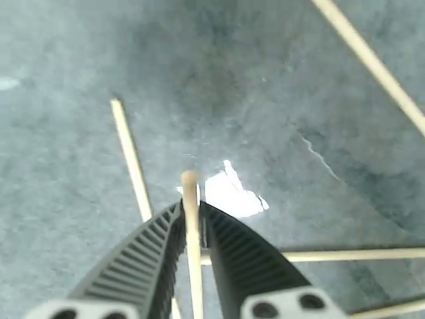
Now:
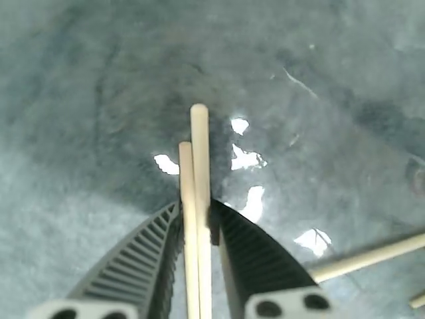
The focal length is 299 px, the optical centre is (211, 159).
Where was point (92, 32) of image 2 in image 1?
[140, 44]
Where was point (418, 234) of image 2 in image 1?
[335, 248]
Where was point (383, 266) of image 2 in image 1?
[306, 268]
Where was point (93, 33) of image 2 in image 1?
[141, 45]
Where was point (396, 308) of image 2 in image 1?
out of view
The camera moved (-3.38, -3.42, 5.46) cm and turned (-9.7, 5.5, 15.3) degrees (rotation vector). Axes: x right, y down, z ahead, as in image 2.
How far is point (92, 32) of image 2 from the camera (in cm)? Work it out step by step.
Same point in image 1: (140, 44)
Lens distortion: small
Corrected for the turn = (140, 44) rotated by (9.7, -5.5, -15.3) degrees = (63, 7)
Parallax in x = 63 - 92 = -29 px
Pixels from centre = 63 - 211 = -148 px
Depth = (focal length * move right - pixels from centre * move ahead) / parallax = (299 * (-3.38) - (-148) * 5.46) / (-29) = (-1010.62 - (-808.08)) / (-29) = -202.54 / (-29) = 7.0 cm
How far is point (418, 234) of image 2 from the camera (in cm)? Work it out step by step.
Same point in image 1: (335, 248)
Lens distortion: small
Corrected for the turn = (335, 248) rotated by (9.7, -5.5, -15.3) degrees = (311, 164)
Parallax in x = 311 - 418 = -107 px
Pixels from centre = 311 - 211 = 100 px
Depth = (focal length * move right - pixels from centre * move ahead) / parallax = (299 * (-3.38) - 100 * 5.46) / (-107) = (-1010.62 - 546) / (-107) = -1556.62 / (-107) = 14.5 cm
